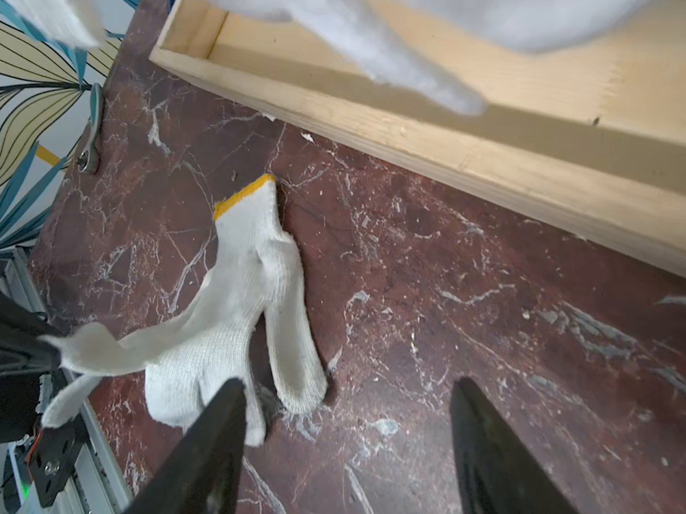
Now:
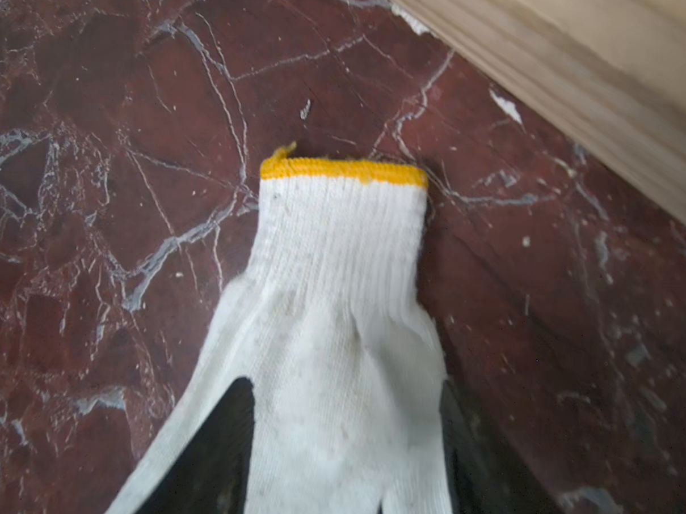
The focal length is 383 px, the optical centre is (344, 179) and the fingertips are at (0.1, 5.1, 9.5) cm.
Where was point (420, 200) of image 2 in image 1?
[271, 191]
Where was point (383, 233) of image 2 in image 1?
[260, 212]
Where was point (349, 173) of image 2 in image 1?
[246, 193]
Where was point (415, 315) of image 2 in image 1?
[281, 235]
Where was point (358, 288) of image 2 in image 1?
[255, 237]
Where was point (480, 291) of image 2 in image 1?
[307, 223]
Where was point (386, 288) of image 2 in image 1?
[265, 229]
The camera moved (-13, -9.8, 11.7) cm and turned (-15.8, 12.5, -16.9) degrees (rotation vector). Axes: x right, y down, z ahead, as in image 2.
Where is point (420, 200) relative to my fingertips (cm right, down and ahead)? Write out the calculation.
Match in image 1: (271, 191)
Lens distortion: small
Without the rotation = (271, 191) rotated by (15.8, -12.5, 16.9) degrees = (191, 44)
Parallax in x = 191 - 420 = -229 px
Pixels from centre = 191 - 344 = -153 px
Depth = (focal length · move right - pixels from centre · move ahead) / parallax = (383 · (-13) - (-153) · 11.7) / (-229) = (-4979 - (-1790.1)) / (-229) = -3188.9 / (-229) = 13.9 cm
Right of the camera = (x - centre x) · depth / focal length = (420 - 344) · 13.9 / 383 = 2.8 cm
Down from the camera = (y - centre y) · depth / focal length = (200 - 179) · 13.9 / 383 = 0.8 cm
From the fingertips = (right, down, depth) - fingertips = (2.8, 0.8, 13.9) - (0.1, 5.1, 9.5) = (2.7, -4.3, 4.4) cm
Would the fingertips close on that exact spot? no
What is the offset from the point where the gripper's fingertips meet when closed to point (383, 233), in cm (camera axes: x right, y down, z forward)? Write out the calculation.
Match in image 1: (260, 212)
Lens distortion: small
Without the rotation = (260, 212) rotated by (15.8, -12.5, 16.9) degrees = (174, 63)
Parallax in x = 174 - 383 = -209 px
Pixels from centre = 174 - 344 = -170 px
Depth = (focal length · move right - pixels from centre · move ahead) / parallax = (383 · (-13) - (-170) · 11.7) / (-209) = (-4979 - (-1989)) / (-209) = -2990 / (-209) = 14.3 cm
Right of the camera = (x - centre x) · depth / focal length = (383 - 344) · 14.3 / 383 = 1.5 cm
Down from the camera = (y - centre y) · depth / focal length = (233 - 179) · 14.3 / 383 = 2.0 cm
From the fingertips = (right, down, depth) - fingertips = (1.5, 2.0, 14.3) - (0.1, 5.1, 9.5) = (1.4, -3.1, 4.8) cm
Would the fingertips close on that exact spot? no
